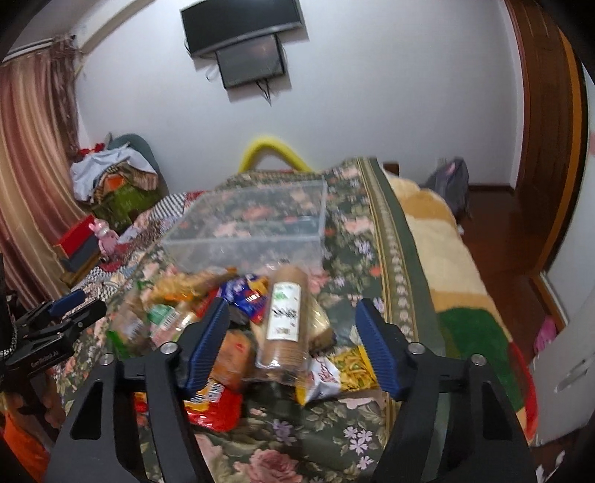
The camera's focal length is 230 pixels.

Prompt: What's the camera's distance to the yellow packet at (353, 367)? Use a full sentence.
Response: The estimated depth of the yellow packet at (353, 367) from the camera is 18.1 centimeters.

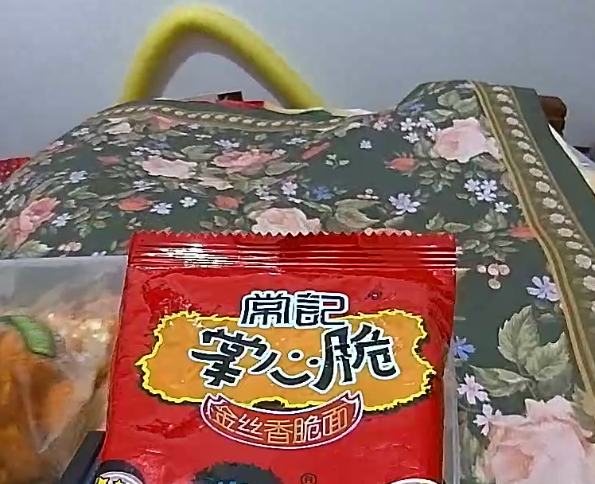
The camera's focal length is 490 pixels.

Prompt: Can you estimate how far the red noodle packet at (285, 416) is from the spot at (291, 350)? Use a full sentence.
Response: A straight line from the spot at (291, 350) to the red noodle packet at (285, 416) would be 1.4 centimeters long.

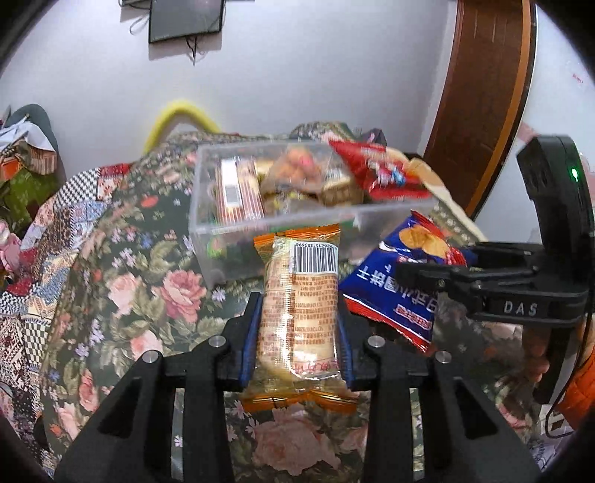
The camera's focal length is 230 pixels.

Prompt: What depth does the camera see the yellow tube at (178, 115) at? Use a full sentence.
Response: Measured from the camera, the yellow tube at (178, 115) is 103.9 centimeters away.

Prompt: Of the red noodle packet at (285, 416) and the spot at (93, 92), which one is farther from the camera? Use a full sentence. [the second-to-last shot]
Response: In terms of distance to the camera, between the spot at (93, 92) and the red noodle packet at (285, 416) the larger belongs to the spot at (93, 92).

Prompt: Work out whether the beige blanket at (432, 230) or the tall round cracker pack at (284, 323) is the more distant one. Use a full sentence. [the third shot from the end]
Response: Given the beige blanket at (432, 230) and the tall round cracker pack at (284, 323), the farther one from the lens is the beige blanket.

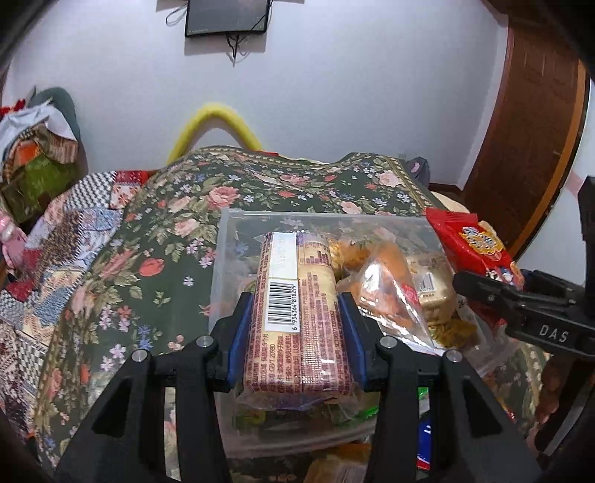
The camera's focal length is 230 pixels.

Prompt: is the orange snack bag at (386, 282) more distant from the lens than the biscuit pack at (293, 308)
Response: yes

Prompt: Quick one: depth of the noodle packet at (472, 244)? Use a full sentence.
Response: The distance between the lens and the noodle packet at (472, 244) is 13.9 centimeters.

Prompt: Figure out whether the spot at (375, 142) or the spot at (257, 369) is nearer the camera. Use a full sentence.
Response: In the depth comparison of the spot at (257, 369) and the spot at (375, 142), the closer one is the spot at (257, 369).

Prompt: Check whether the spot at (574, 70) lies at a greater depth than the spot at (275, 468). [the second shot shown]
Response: yes

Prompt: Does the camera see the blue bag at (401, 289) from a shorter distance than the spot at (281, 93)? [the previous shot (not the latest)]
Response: yes

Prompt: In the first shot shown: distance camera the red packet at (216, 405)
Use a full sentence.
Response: The depth at the red packet at (216, 405) is 15.3 centimeters.

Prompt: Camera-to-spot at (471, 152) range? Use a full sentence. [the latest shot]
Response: Measured from the camera, the spot at (471, 152) is 153.4 centimeters away.

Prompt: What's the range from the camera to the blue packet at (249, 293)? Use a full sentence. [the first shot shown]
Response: Measured from the camera, the blue packet at (249, 293) is 23.6 centimeters away.

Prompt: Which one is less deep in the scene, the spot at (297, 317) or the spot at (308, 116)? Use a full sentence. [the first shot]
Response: Between the spot at (297, 317) and the spot at (308, 116), the one more in the foreground is the spot at (297, 317).

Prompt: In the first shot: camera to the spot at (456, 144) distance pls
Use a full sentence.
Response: The camera is separated from the spot at (456, 144) by 123.3 centimeters.

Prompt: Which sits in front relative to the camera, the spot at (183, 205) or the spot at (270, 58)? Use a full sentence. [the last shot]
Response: Between the spot at (183, 205) and the spot at (270, 58), the one that comes first in depth is the spot at (183, 205).

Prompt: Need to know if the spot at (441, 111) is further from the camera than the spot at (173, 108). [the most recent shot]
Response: yes

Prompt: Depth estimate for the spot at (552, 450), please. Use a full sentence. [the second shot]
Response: The photo places the spot at (552, 450) at a depth of 16.8 centimeters.

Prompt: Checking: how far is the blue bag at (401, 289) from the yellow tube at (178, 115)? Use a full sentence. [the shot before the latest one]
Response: A string stretched from the blue bag at (401, 289) to the yellow tube at (178, 115) would measure 139.0 centimeters.

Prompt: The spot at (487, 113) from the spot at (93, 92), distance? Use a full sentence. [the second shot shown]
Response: The segment joining the spot at (487, 113) and the spot at (93, 92) has a length of 119.8 centimeters.

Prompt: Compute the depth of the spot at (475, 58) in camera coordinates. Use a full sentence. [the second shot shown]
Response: From where the picture was taken, the spot at (475, 58) is about 120.6 centimeters away.

